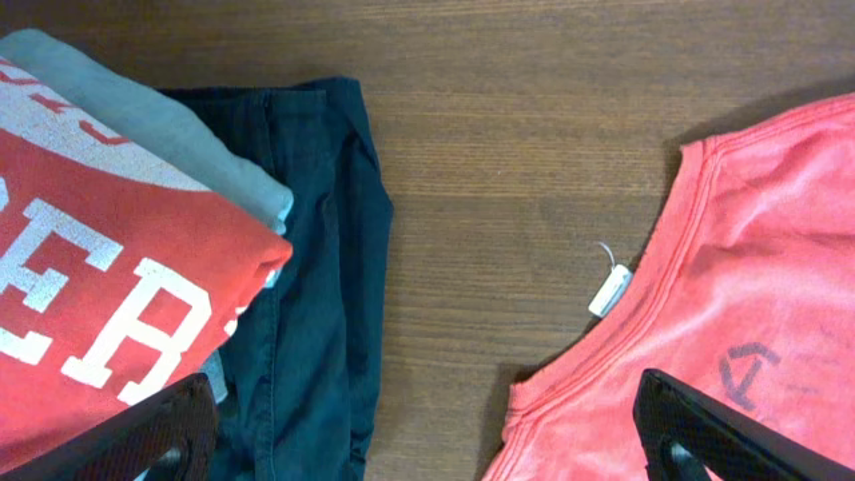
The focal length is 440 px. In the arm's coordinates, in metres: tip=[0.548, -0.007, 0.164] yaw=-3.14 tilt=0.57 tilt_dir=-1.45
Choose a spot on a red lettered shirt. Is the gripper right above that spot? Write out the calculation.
Red lettered shirt: pixel (92, 307)
Spot straight below the gripper: (449, 329)
Gap right in the image ~ -0.128 m
Gap up in the image ~ 0.015 m
Image right, in the arm's axes = (cos(yaw), sin(yaw)) = (cos(-3.14), sin(-3.14)) = (-1.000, -0.002)
Image up, in the arm's axes = (-sin(yaw), cos(yaw)) = (0.002, -1.000)
Move = gap right * image right + gap up * image up = -0.128 * (-1.000, -0.002) + 0.015 * (0.002, -1.000) = (0.128, -0.015) m
New position = tip + move = (0.548, -0.007) + (0.128, -0.015) = (0.676, -0.022) m
Distance to move = sqrt(0.128**2 + (-0.015)**2) = 0.129 m
Lined up (within 0.02 m)? 0.129 >= 0.02, so no
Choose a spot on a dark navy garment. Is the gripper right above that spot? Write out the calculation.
Dark navy garment: pixel (321, 267)
Spot straight below the gripper: (449, 329)
Gap right in the image ~ -0.068 m
Gap up in the image ~ 0.035 m
Image right, in the arm's axes = (cos(yaw), sin(yaw)) = (cos(-3.14), sin(-3.14)) = (-1.000, -0.002)
Image up, in the arm's axes = (-sin(yaw), cos(yaw)) = (0.002, -1.000)
Move = gap right * image right + gap up * image up = -0.068 * (-1.000, -0.002) + 0.035 * (0.002, -1.000) = (0.068, -0.035) m
New position = tip + move = (0.548, -0.007) + (0.068, -0.035) = (0.616, -0.042) m
Distance to move = sqrt(0.068**2 + (-0.035)**2) = 0.076 m
Lined up (within 0.02 m)? 0.076 >= 0.02, so no
